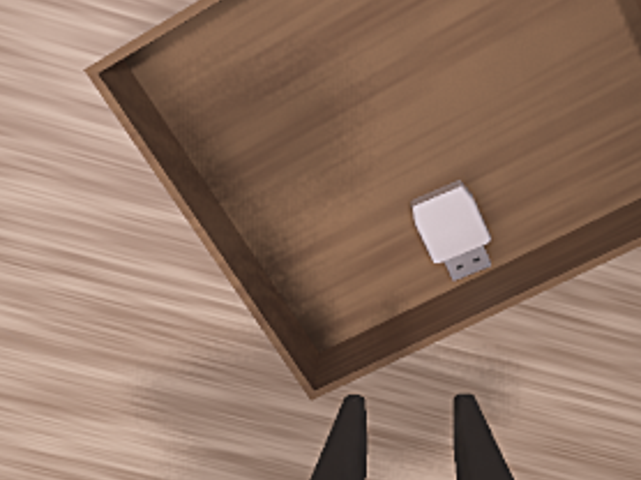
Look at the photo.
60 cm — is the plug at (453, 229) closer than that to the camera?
Yes

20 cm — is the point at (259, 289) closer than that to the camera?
No

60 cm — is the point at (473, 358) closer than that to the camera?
Yes

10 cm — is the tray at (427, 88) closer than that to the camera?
No

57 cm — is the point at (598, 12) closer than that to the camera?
Yes

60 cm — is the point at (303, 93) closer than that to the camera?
Yes

